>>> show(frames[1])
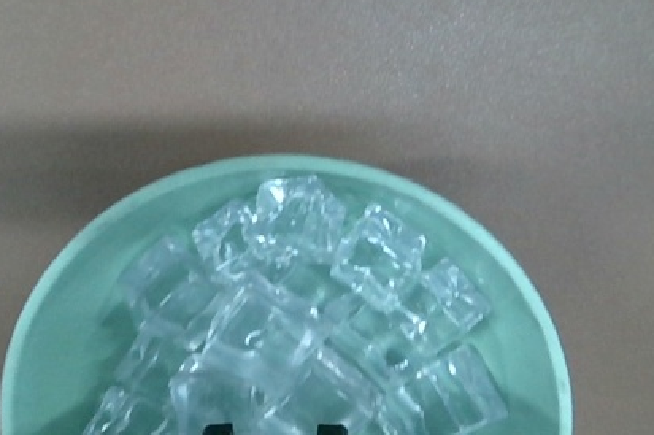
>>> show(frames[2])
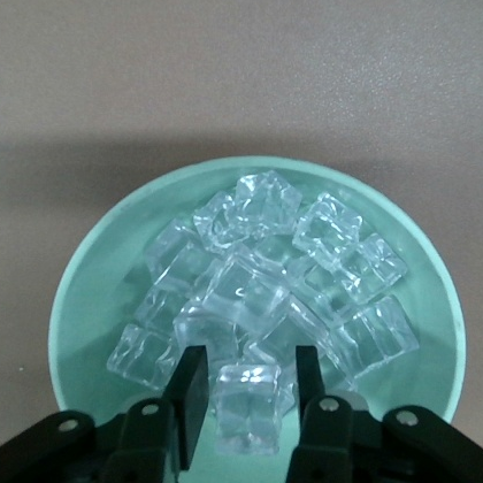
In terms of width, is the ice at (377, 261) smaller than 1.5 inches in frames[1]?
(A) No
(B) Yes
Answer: B
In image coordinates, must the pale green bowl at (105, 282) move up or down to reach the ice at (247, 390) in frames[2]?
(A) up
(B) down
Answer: B
